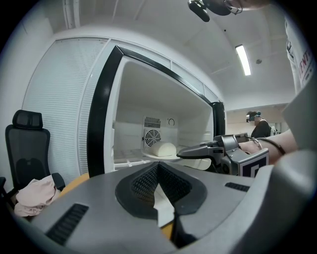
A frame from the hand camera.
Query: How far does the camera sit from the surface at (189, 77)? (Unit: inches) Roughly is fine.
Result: Roughly 52 inches.
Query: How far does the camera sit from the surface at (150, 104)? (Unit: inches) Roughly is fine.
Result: Roughly 11 inches.
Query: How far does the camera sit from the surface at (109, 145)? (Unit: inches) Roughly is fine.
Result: Roughly 3 inches.
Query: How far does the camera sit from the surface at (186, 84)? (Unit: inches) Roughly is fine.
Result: Roughly 7 inches.
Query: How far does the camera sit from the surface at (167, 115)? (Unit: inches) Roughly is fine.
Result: Roughly 16 inches.
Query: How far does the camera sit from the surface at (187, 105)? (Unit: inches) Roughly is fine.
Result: Roughly 11 inches.
